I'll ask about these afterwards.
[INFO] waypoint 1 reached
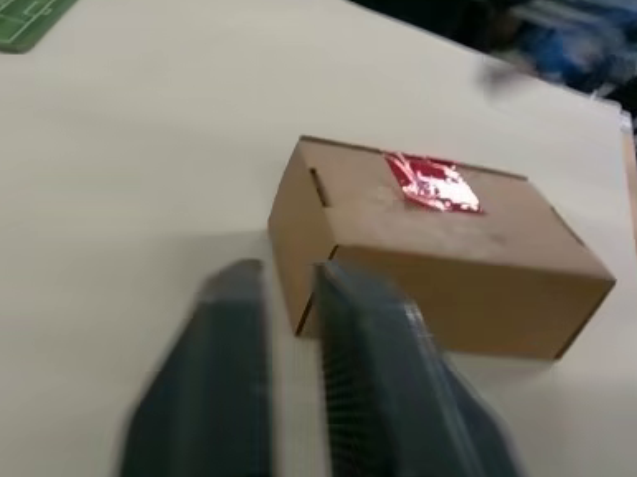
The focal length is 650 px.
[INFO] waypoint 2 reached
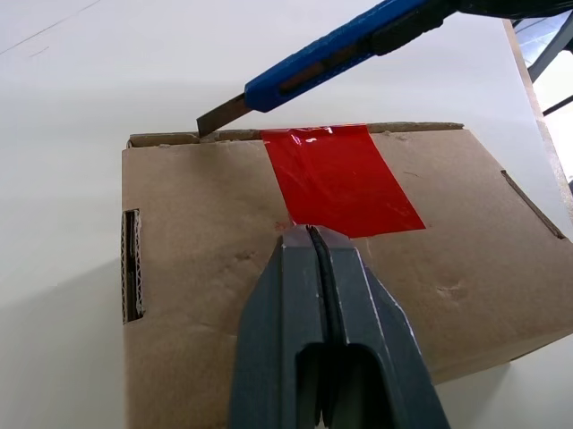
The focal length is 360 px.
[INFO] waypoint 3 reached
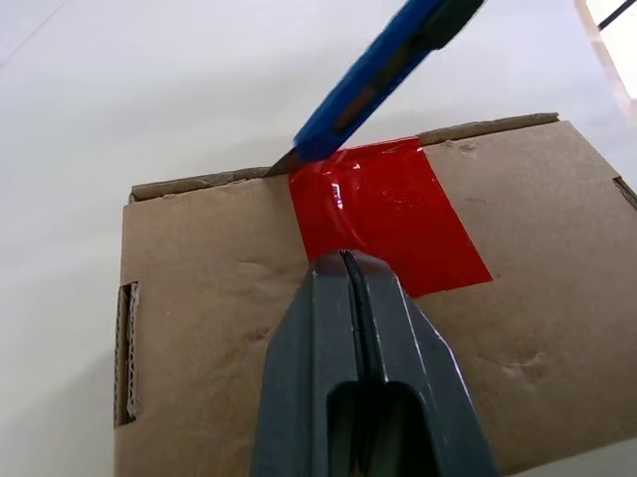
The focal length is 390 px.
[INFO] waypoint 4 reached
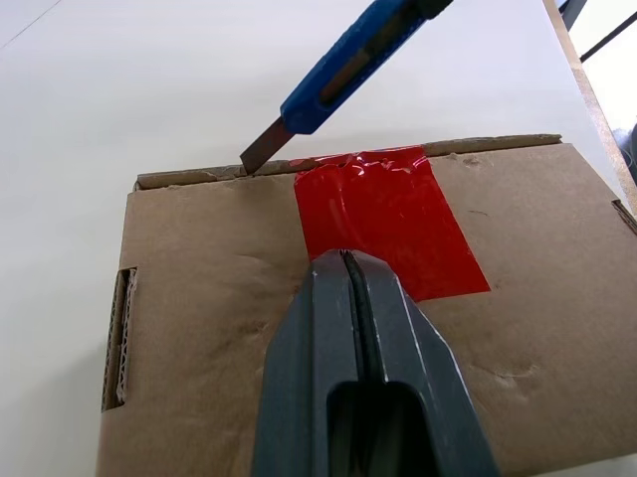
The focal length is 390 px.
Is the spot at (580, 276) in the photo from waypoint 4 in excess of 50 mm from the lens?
Yes
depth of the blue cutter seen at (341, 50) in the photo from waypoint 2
That's 111 mm.
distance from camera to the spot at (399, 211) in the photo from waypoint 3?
Roughly 112 mm.
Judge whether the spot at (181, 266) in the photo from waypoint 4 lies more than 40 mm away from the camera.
Yes
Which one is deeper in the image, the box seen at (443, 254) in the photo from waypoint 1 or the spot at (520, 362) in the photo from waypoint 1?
Farther: the spot at (520, 362) in the photo from waypoint 1
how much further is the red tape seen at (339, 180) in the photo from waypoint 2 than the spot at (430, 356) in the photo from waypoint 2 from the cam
Estimated 38 mm.
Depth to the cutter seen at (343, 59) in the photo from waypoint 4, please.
Approximately 95 mm.
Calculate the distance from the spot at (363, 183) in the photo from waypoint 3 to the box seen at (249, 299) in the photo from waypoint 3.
Around 49 mm.
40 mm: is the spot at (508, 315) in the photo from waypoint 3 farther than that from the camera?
Yes
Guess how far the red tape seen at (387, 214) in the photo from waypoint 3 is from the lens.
I'd say 111 mm.
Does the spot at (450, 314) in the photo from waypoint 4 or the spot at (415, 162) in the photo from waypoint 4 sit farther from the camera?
The more distant is the spot at (415, 162) in the photo from waypoint 4.
